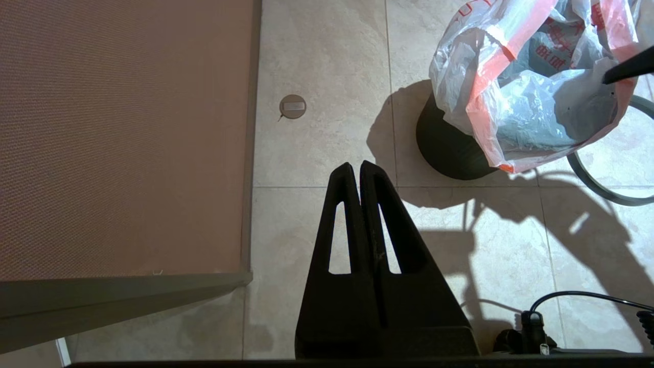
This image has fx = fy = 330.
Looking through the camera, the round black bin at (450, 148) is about 0.622 meters away.
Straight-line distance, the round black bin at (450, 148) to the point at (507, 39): 0.257 meters.
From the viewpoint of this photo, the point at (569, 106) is 0.420 meters away.
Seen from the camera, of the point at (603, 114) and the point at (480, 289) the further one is the point at (480, 289).
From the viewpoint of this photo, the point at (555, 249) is 0.683 meters away.
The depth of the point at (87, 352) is 0.608 meters.
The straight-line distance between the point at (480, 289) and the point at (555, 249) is 0.188 meters.
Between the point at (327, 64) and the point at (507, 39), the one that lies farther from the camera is the point at (327, 64).
